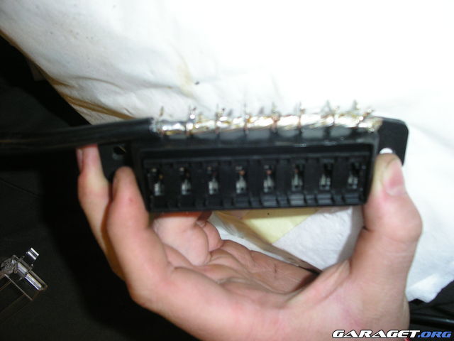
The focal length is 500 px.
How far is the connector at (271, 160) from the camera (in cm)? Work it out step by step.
Edge pixels: (104, 173), (405, 150)
Actual size ≈ 13.8 cm
Size in pixels = √((405 - 104)² + (173 - 150)²) = 302 px
Distance from the camera = focal length · actual size / size in pixels = 500 · 13.8 / 302 = 22.8 cm
